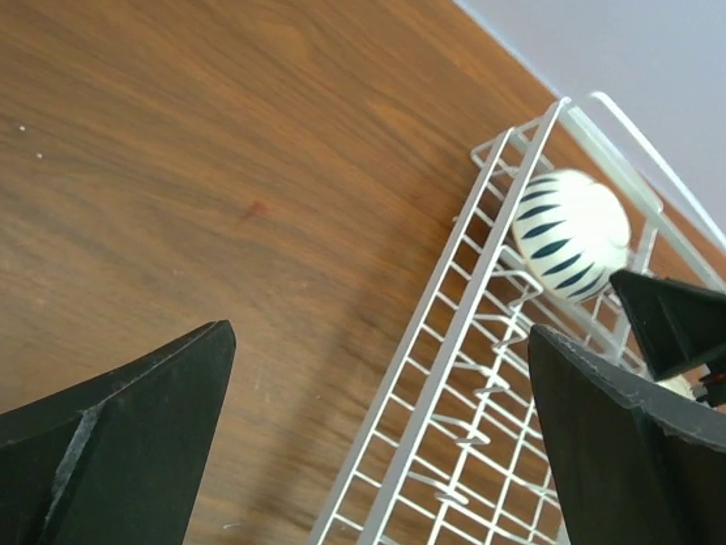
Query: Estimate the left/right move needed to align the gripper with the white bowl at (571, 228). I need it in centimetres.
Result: 12.8 centimetres right
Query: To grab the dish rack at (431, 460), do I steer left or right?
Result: right
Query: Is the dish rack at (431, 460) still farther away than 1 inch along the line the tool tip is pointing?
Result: yes
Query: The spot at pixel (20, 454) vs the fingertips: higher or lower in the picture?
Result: lower
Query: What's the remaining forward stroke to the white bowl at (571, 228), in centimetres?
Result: 17.7 centimetres
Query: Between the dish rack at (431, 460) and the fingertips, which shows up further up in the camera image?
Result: the fingertips
